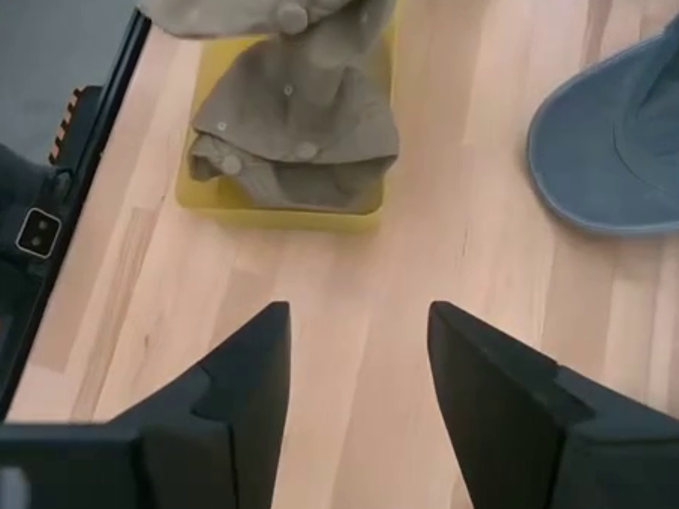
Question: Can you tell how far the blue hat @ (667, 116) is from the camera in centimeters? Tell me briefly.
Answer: Maybe 45 cm.

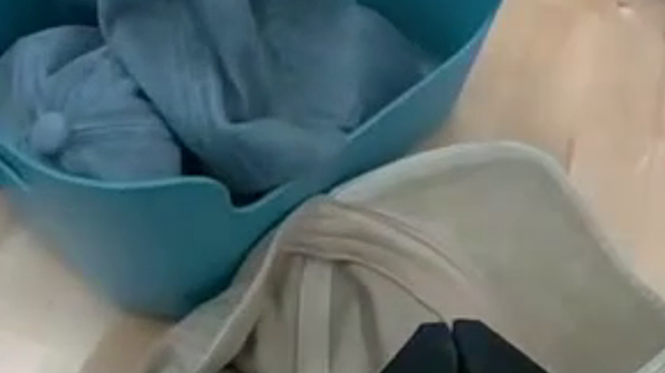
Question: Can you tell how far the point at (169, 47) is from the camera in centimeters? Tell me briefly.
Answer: Maybe 28 cm.

